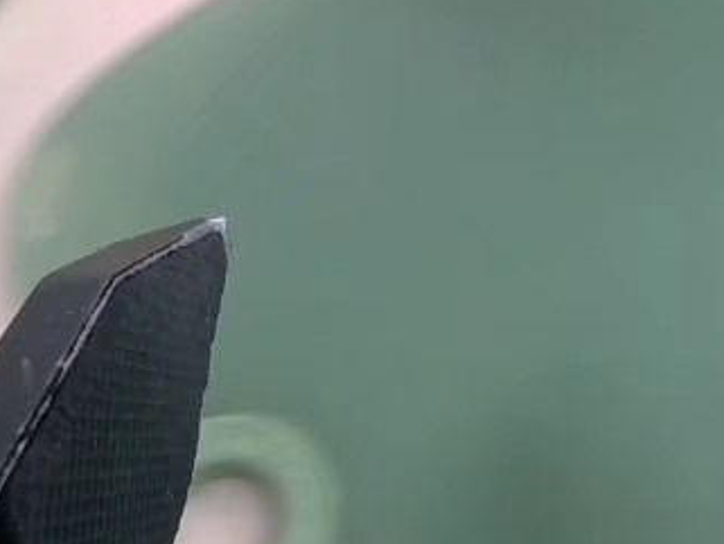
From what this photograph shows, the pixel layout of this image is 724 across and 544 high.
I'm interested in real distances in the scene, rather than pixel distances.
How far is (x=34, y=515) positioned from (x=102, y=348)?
0.047 ft

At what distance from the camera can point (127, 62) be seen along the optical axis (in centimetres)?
21.2

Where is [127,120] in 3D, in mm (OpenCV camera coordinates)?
(-51, -34, 199)

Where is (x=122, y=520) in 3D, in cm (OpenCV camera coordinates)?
(-1.9, 2.0, 7.6)

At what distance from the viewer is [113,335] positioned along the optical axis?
0.251 feet

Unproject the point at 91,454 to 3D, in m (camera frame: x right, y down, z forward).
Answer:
(-0.020, 0.014, 0.072)

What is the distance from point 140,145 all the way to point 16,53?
5.2cm

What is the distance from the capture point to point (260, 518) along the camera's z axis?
0.143 m

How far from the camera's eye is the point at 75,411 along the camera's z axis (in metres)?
0.070

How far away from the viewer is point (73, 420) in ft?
0.229

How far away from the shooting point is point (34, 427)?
0.216 feet

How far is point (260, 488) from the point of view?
0.145m

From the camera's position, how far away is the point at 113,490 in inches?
2.97

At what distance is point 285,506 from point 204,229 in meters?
0.059

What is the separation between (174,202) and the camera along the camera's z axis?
0.183m
